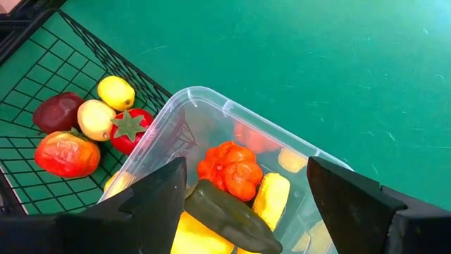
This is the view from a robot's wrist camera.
Q1. Measure how far the orange-red tomato located at (228, 169) sits above or below the gripper's centerline in the wrist view. Round it.
A1. Down by 7 centimetres

Q2. Looking at the image, does the orange-red tomato located at (228, 169) sit to the right of the end effector? Answer yes or no.
A2. No

Q3. How far forward, along the gripper's axis, is the dark green pepper located at (225, 207) from the tips of the jaws? Round it.
A3. Approx. 8 centimetres

Q4. find the forward offset of the orange-red tomato located at (228, 169) from the fingertips along the tool axis
Round it.
A4. Approx. 12 centimetres

